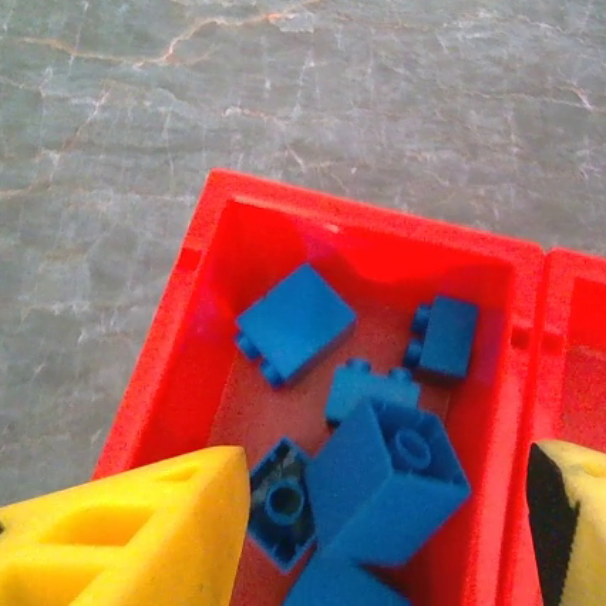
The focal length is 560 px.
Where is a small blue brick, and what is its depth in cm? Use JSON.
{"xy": [280, 527], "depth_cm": 19.2}
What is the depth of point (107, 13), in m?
0.314
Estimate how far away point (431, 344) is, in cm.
22.4
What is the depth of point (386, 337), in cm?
25.4
